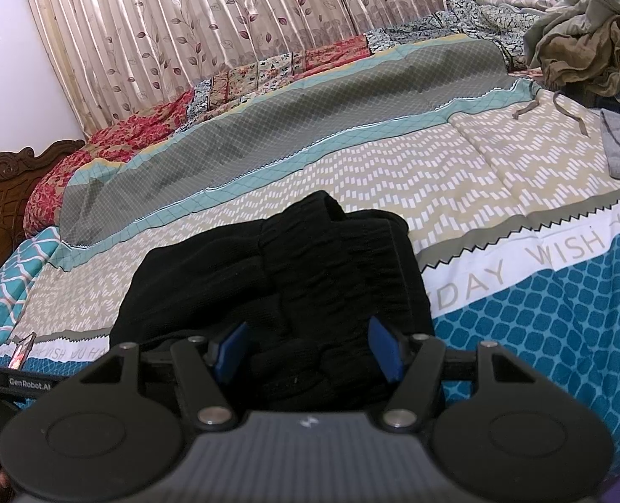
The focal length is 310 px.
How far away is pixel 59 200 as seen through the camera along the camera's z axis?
30.96 inches

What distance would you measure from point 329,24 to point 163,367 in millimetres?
1408

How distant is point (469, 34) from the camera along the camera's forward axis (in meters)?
0.541

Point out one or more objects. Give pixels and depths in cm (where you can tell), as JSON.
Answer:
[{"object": "carved wooden headboard", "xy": [2, 200]}, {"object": "pants", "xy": [297, 267], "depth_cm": 15.2}, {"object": "curtain", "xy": [213, 36], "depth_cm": 107.1}]

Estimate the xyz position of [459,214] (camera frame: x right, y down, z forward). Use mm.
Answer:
(117, -29, 226)

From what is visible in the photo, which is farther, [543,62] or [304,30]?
[304,30]

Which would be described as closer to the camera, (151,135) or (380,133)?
(380,133)

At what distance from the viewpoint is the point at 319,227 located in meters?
0.155

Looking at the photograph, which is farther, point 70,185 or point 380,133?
point 70,185

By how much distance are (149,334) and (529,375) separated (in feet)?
0.650

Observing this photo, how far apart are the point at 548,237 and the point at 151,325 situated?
10.47 inches

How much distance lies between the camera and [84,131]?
4.199ft

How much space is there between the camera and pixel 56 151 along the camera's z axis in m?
1.079

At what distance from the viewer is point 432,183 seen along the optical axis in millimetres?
281

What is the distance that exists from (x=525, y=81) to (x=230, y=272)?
1.770ft

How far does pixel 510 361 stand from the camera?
0.233 feet

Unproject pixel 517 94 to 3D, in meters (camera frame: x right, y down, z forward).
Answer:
(0.337, -0.254, 0.380)

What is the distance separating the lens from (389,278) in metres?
0.144
